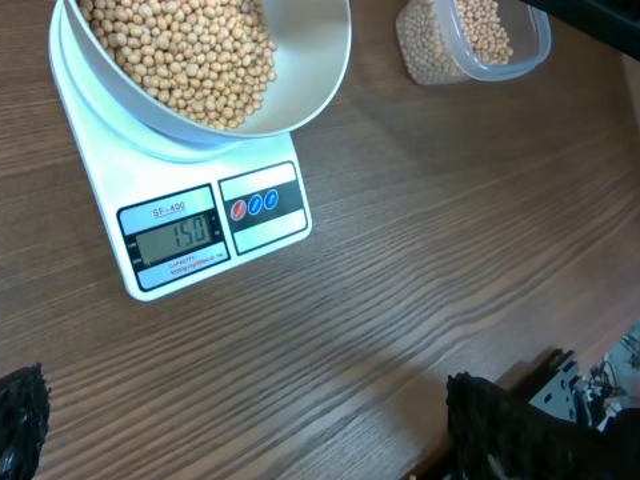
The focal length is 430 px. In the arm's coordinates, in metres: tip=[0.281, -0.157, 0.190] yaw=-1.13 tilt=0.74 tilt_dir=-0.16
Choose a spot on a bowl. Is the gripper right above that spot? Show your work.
Bowl: at (308, 22)
Going straight down, the gripper lands at: (107, 330)
Gap right in the image ≈ 0.104 m
Gap up in the image ≈ 0.202 m
Image right, in the arm's axes = (cos(yaw), sin(yaw)) = (cos(-1.13), sin(-1.13)) = (0.427, -0.904)
Image up, in the arm's axes = (-sin(yaw), cos(yaw)) = (0.904, 0.427)
Move = gap right × image right + gap up × image up = 0.104 × (0.427, -0.904) + 0.202 × (0.904, 0.427) = (0.227, -0.008) m
New position = tip + move = (0.281, -0.157) + (0.227, -0.008) = (0.508, -0.165) m
Distance to move = √(0.227² + (-0.008)²) = 0.227 m
Lined up (within 0.02 m)? 0.227 ≥ 0.02, so no
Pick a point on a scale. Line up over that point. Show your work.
Scale: at (202, 204)
Going straight down, the gripper lands at: (107, 330)
Gap right in the image ≈ 0.054 m
Gap up in the image ≈ 0.084 m
Image right, in the arm's axes = (cos(yaw), sin(yaw)) = (cos(-1.13), sin(-1.13)) = (0.427, -0.904)
Image up, in the arm's axes = (-sin(yaw), cos(yaw)) = (0.904, 0.427)
Move = gap right × image right + gap up × image up = 0.054 × (0.427, -0.904) + 0.084 × (0.904, 0.427) = (0.099, -0.013) m
New position = tip + move = (0.281, -0.157) + (0.099, -0.013) = (0.380, -0.170) m
Distance to move = √(0.099² + (-0.013)²) = 0.100 m
Already lined up (within 0.02 m)? 0.100 ≥ 0.02, so no
